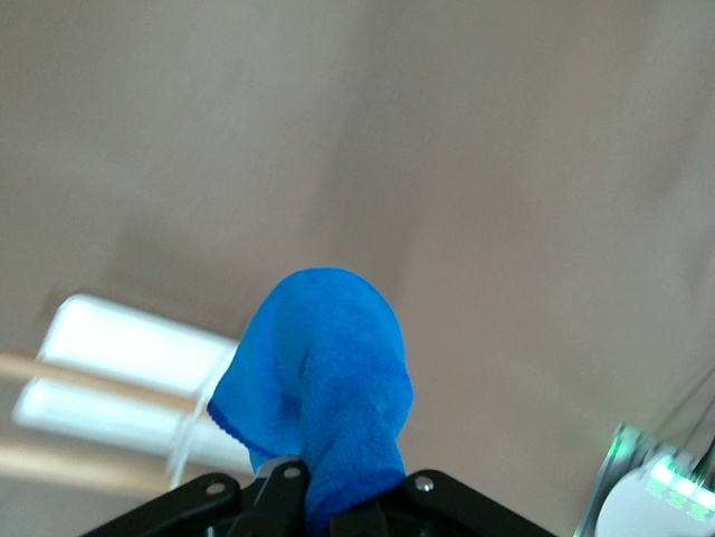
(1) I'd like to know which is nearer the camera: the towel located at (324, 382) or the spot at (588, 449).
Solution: the towel located at (324, 382)
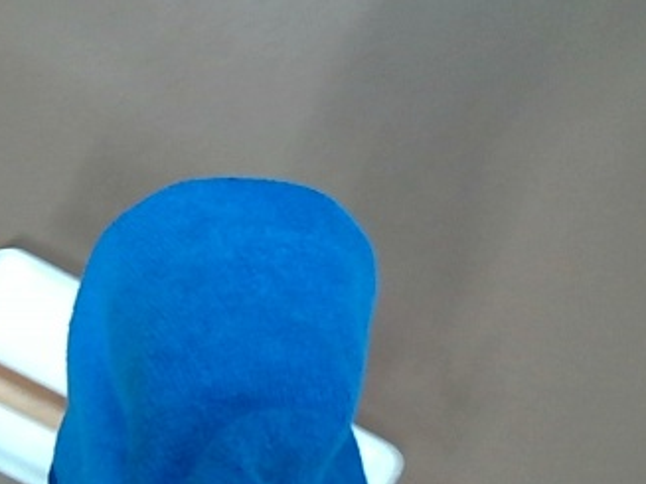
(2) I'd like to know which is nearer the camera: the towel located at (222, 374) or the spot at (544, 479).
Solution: the towel located at (222, 374)
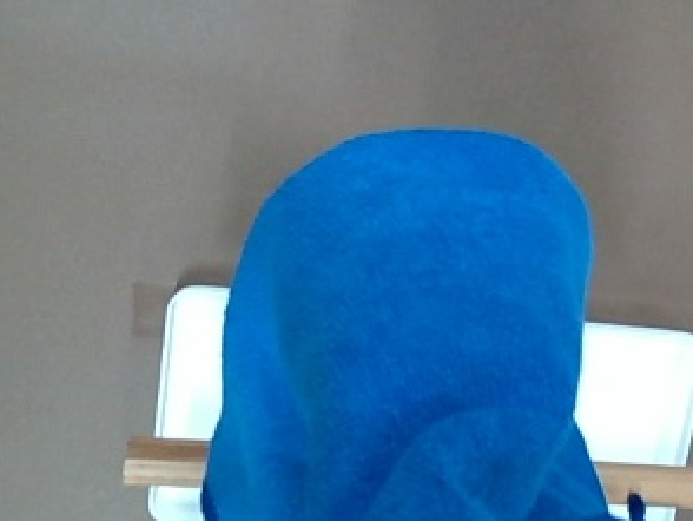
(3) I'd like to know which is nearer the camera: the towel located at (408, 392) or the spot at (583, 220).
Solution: the towel located at (408, 392)
